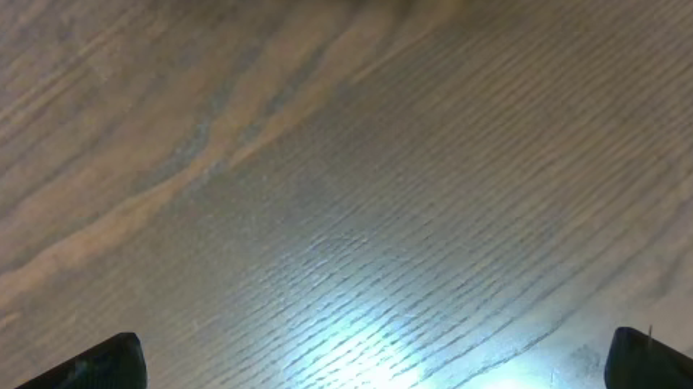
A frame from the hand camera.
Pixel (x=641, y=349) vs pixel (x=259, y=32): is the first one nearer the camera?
yes
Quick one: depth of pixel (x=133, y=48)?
23.6 cm
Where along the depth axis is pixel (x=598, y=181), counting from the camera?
22.8 cm
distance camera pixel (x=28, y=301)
25.8 cm
